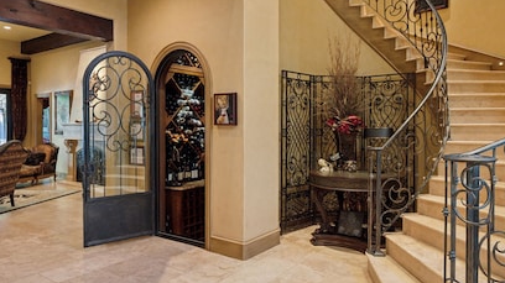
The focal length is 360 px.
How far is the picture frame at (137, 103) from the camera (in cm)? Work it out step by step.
Opposite edges: (137, 90), (137, 117)
Real span ≈ 35.9 cm
Apparent span = 117 − 90 = 27 px
Distance from the camera = focal length × real span ÷ apparent span = 360 × 35.9 ÷ 27 = 478.7 cm
